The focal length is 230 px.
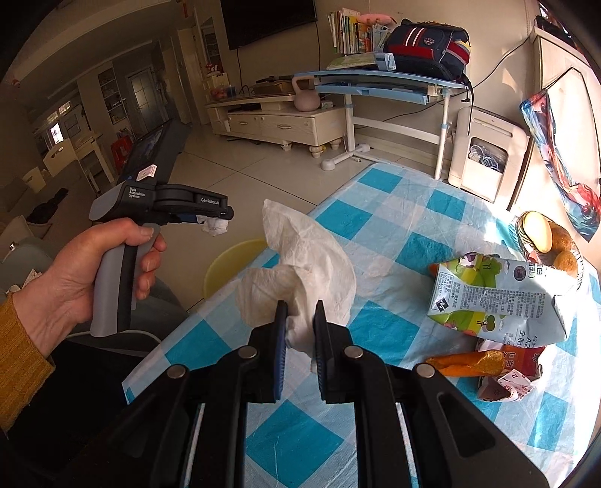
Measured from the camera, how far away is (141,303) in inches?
17.30

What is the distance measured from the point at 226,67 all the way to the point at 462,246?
2955 millimetres

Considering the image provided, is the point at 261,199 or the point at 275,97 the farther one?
the point at 275,97

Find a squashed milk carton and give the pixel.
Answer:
[500,297]

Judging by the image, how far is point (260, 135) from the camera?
5.485ft

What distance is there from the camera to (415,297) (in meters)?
0.196

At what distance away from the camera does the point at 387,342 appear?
0.171 meters

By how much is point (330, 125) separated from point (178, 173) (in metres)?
1.325

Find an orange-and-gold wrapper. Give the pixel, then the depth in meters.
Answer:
(470, 364), 0.121 meters

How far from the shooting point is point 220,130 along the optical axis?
2.123m

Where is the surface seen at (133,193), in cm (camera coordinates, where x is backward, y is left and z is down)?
(-13.7, 12.7, -4.4)

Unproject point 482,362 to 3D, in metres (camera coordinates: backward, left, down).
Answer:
(-0.115, -0.133, 0.081)

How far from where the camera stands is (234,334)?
192mm

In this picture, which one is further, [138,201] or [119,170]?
[119,170]

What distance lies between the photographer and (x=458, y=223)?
0.250m

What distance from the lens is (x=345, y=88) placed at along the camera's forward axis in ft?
2.740

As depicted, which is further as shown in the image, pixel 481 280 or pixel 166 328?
pixel 166 328

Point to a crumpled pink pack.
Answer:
(503, 387)

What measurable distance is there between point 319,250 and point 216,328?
132 millimetres

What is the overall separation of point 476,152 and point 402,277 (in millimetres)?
1034
